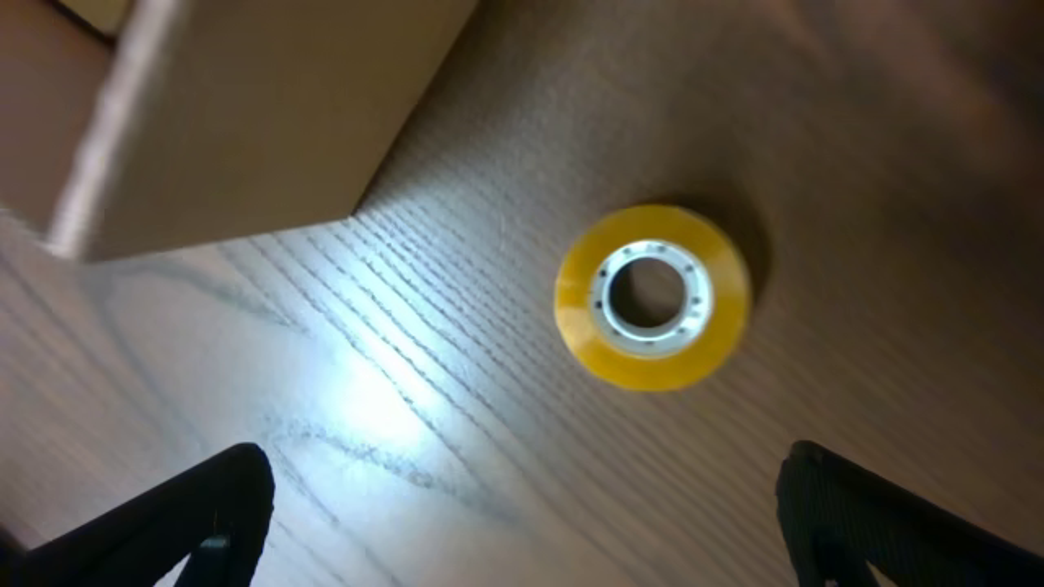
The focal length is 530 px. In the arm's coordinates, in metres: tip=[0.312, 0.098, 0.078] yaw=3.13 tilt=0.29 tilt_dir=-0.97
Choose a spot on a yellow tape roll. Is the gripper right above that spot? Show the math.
Yellow tape roll: pixel (650, 359)
Spot straight below the gripper: (562, 343)
Error right in the image ≈ 0.028 m
Error up in the image ≈ 0.001 m
Image right, in the arm's axes = (cos(yaw), sin(yaw)) = (cos(3.13), sin(3.13)) = (-1.000, 0.012)
Image up, in the arm's axes = (-sin(yaw), cos(yaw)) = (-0.012, -1.000)
Move = error right × image right + error up × image up = 0.028 × (-1.000, 0.012) + 0.001 × (-0.012, -1.000) = (-0.028, -0.001) m
Target = tip + move = (0.312, 0.098) + (-0.028, -0.001) = (0.284, 0.097) m
Distance to move = √((-0.028)² + (-0.001)²) = 0.028 m
Lined up (within 0.02 m)? 0.028 ≥ 0.02, so no
